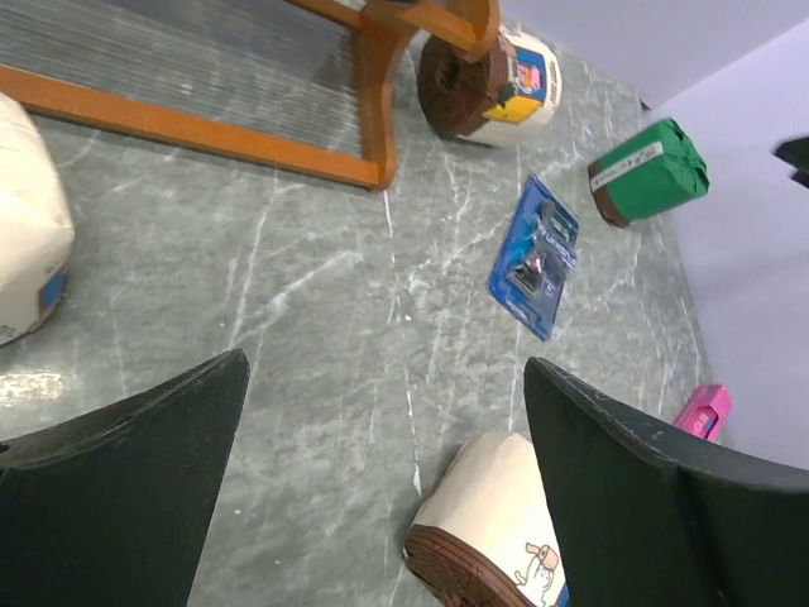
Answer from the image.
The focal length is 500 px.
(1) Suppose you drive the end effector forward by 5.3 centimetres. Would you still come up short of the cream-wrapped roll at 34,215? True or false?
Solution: true
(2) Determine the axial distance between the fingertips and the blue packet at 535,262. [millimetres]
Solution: 310 millimetres
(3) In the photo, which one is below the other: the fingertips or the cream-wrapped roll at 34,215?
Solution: the fingertips
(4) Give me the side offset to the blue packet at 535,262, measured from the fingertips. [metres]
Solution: right: 0.150 metres
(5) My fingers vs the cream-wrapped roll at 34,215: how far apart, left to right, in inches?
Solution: left: 5.8 inches
